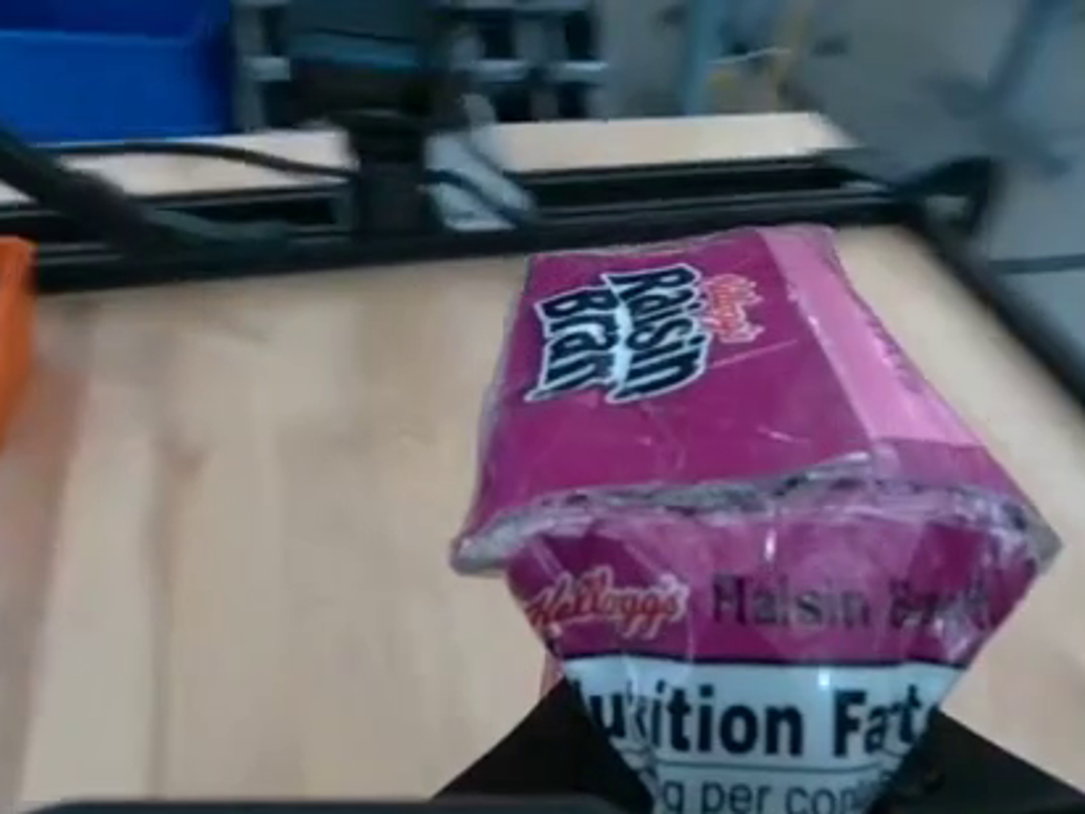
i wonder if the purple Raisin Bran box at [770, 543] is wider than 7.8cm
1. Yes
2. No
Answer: 2
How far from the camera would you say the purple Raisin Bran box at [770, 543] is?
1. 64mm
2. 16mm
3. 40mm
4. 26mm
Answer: 1
